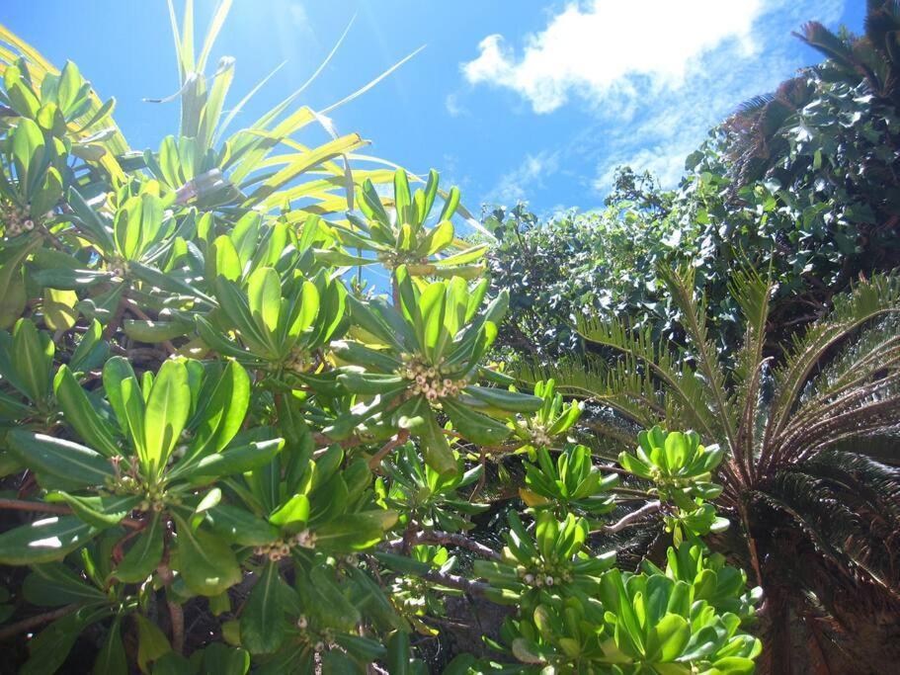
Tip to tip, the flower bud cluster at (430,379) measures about 7.2 centimeters.
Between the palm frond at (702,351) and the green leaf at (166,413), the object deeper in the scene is the palm frond.
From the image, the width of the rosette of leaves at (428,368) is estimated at 23.1 centimeters.
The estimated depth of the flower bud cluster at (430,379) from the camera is 96.4 centimeters.
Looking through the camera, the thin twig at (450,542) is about 145.1 centimeters away.
